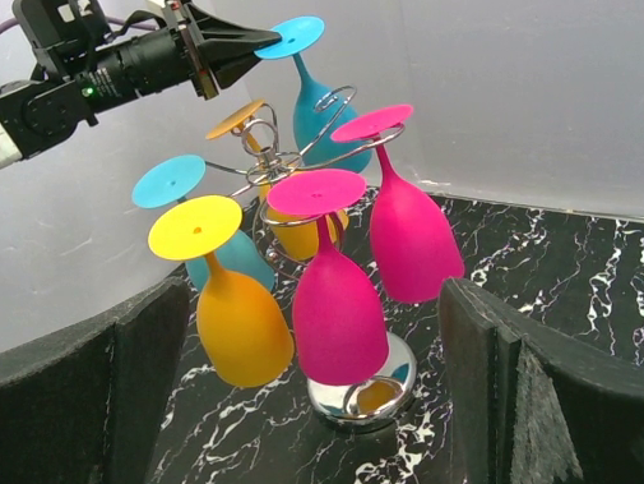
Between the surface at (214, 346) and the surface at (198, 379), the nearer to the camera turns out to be the surface at (214, 346).
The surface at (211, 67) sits 498 millimeters from the camera.
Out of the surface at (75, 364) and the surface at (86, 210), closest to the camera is the surface at (75, 364).
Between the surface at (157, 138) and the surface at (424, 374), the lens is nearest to the surface at (424, 374).
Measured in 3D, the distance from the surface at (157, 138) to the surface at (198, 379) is 464 millimeters.
